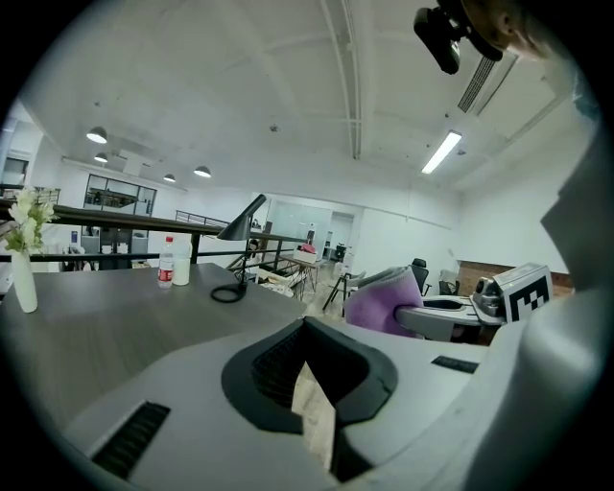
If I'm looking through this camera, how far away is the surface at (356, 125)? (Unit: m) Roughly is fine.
2.15 metres
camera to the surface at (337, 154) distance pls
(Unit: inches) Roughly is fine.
135 inches
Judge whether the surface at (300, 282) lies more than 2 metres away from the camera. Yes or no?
yes
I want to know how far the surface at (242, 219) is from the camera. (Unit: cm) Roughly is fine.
62 centimetres
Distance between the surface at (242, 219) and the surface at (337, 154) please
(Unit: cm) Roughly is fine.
379 centimetres
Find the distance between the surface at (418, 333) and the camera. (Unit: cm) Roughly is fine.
13 centimetres
